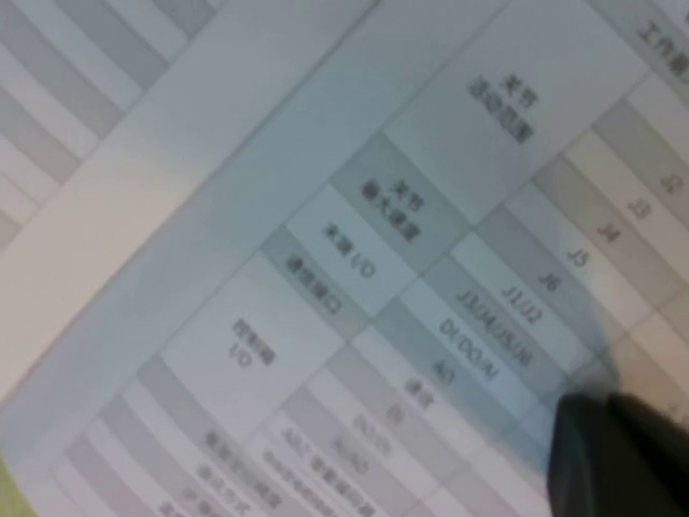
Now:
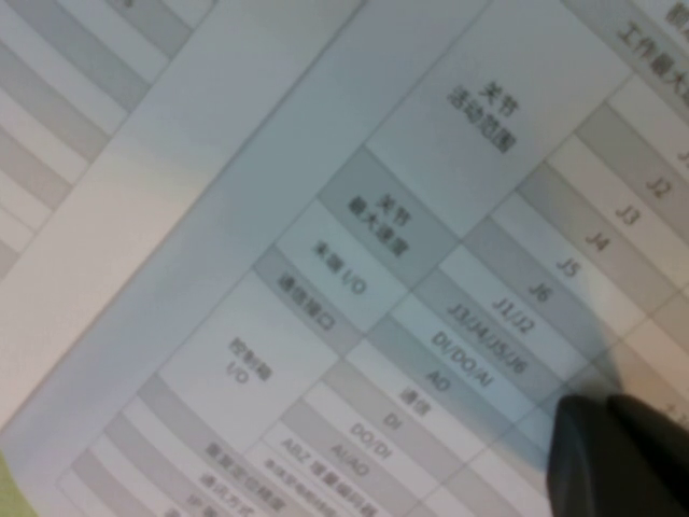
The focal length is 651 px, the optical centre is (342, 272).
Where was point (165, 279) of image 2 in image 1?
[171, 270]
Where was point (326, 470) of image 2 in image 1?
[325, 465]
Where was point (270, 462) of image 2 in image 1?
[269, 455]
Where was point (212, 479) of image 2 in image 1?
[209, 471]
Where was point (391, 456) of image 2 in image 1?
[392, 451]
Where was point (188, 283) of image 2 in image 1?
[194, 275]
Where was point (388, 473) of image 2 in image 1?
[384, 471]
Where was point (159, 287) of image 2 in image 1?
[165, 277]
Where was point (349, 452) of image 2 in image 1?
[346, 449]
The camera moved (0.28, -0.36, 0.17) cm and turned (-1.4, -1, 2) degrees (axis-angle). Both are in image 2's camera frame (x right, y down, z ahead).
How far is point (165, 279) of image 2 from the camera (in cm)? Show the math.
Same point in image 1: (171, 270)
Lens distortion: small
Without the rotation = (171, 270) rotated by (1.4, 1, -2) degrees = (183, 260)
Parallax in y = 260 - 279 = -19 px
Pixels from centre = 260 - 272 = -12 px
Depth = (focal length * move down - pixels from centre * move ahead) / parallax = (651 * (-0.36) - (-12) * 0.17) / (-19) = (-234.36 - (-2.04)) / (-19) = -232.32 / (-19) = 12.2 cm
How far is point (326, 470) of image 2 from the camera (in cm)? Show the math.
Same point in image 1: (325, 465)
Lens distortion: small
Without the rotation = (325, 465) rotated by (1.4, 1, -2) degrees = (343, 448)
Parallax in y = 448 - 470 = -22 px
Pixels from centre = 448 - 272 = 176 px
Depth = (focal length * move down - pixels from centre * move ahead) / parallax = (651 * (-0.36) - 176 * 0.17) / (-22) = (-234.36 - 29.92) / (-22) = -264.28 / (-22) = 12.0 cm
